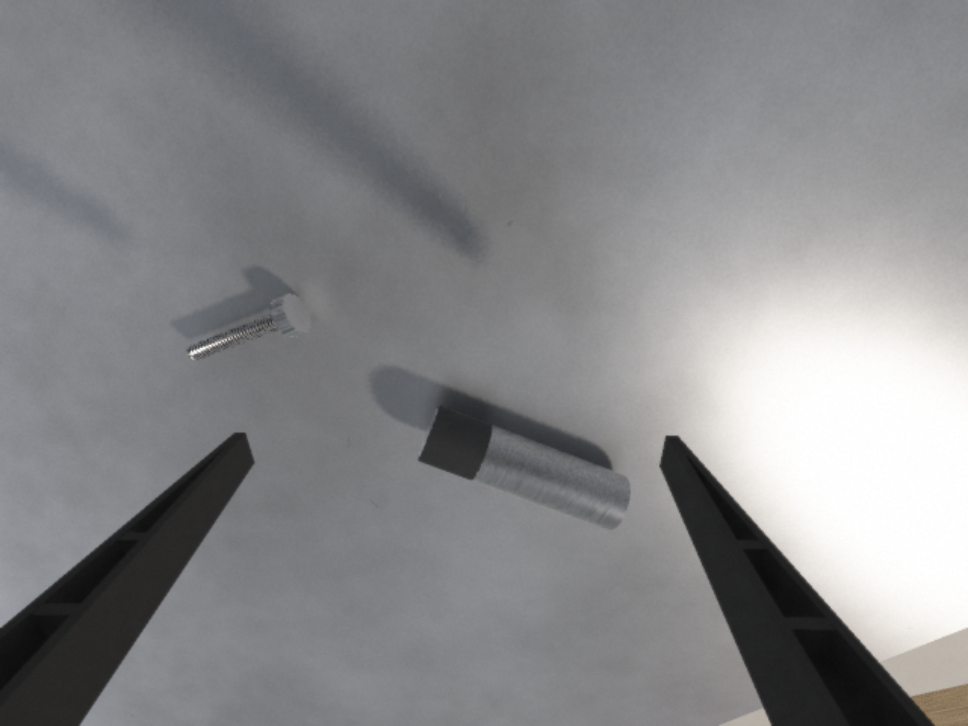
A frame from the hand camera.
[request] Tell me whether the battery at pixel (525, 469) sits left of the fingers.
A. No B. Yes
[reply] A
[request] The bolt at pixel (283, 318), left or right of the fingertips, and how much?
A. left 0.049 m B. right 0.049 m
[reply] A
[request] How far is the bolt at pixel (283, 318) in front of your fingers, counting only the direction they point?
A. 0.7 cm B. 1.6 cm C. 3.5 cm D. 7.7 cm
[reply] C
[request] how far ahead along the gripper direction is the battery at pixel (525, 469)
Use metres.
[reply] 0.027 m
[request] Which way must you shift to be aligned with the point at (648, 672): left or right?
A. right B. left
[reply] A
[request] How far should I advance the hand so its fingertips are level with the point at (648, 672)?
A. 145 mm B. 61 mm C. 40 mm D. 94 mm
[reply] C
